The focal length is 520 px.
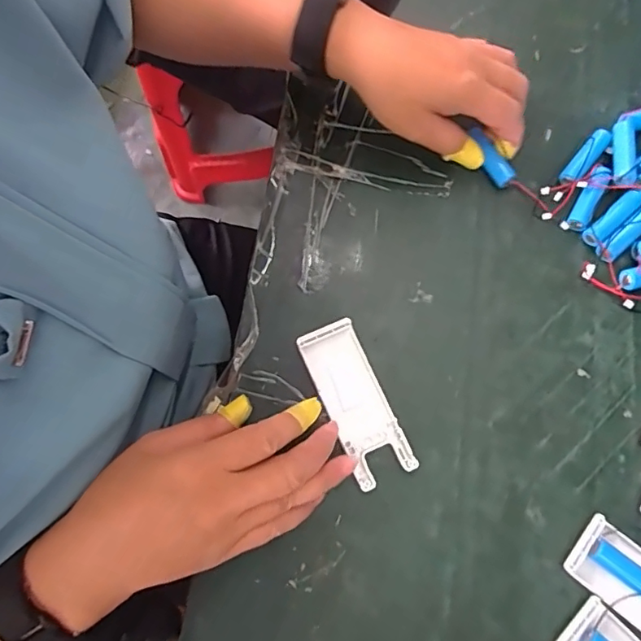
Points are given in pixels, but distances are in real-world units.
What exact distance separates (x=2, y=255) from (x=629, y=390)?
37.7cm

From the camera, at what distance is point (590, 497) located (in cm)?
32.4

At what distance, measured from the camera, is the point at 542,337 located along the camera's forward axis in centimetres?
35.4

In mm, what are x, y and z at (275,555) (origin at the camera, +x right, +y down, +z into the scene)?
(-28, 146, 319)

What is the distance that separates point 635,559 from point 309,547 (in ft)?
0.640

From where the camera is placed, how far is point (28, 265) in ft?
0.834

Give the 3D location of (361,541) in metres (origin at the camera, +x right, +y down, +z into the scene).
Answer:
(0.026, 0.138, 0.322)

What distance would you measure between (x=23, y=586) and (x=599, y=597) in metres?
0.320

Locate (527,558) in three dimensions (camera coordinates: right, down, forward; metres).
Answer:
(0.126, 0.145, 0.315)

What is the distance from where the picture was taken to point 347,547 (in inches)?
12.68

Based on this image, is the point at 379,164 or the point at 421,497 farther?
the point at 379,164

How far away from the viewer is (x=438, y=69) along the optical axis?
32.4 cm

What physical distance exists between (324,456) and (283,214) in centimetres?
17.9

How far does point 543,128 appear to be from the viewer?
399mm

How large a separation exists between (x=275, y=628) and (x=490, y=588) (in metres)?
0.131

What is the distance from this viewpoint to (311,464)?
29.7cm

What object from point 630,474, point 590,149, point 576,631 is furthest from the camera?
point 590,149

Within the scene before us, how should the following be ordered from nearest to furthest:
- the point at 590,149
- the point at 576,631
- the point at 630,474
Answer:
the point at 576,631, the point at 630,474, the point at 590,149

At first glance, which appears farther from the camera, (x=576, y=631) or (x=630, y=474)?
(x=630, y=474)

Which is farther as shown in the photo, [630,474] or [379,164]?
[379,164]

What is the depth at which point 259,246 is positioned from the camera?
377 mm

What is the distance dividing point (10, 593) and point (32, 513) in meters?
0.038

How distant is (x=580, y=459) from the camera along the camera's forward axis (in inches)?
13.08
